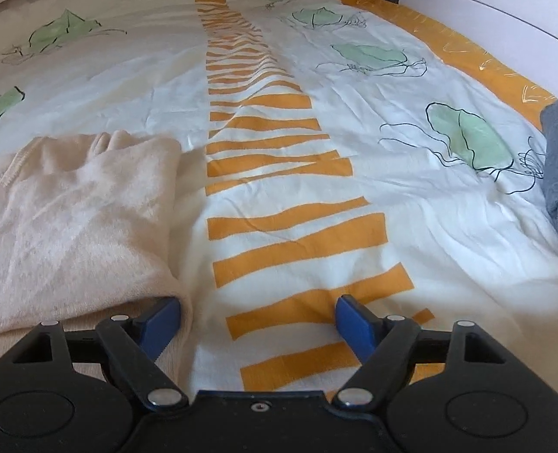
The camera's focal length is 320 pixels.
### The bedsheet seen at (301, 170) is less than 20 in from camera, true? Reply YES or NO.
YES

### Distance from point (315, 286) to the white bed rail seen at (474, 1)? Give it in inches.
It comes to 30.0 in.

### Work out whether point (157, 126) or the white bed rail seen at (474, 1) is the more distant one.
Farther: the white bed rail seen at (474, 1)

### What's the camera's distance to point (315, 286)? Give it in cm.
Estimated at 14.7 cm.

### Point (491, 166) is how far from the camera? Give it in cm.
The depth is 24.0 cm.

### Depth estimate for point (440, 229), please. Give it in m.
Somewhere near 0.172 m.

